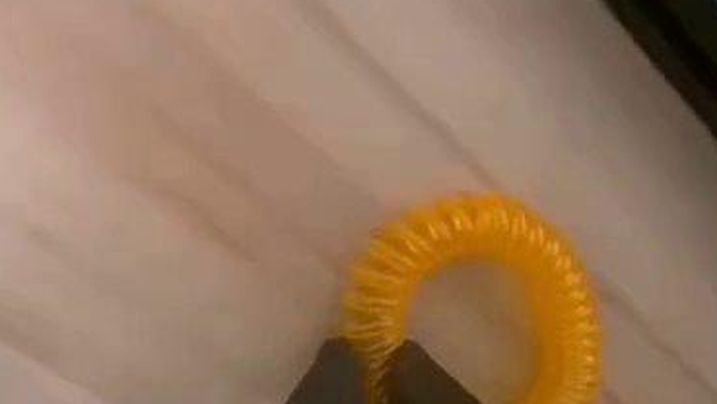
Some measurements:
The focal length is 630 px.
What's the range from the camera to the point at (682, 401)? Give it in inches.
4.4 inches.
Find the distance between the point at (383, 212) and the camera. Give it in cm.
Roughly 9.3 centimeters from the viewpoint.
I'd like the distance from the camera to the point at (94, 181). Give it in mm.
Its depth is about 83 millimeters.
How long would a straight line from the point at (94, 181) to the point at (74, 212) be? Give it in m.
About 0.005 meters apart.
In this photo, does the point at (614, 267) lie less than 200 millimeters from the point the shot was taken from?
yes
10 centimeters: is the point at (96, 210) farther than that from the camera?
no
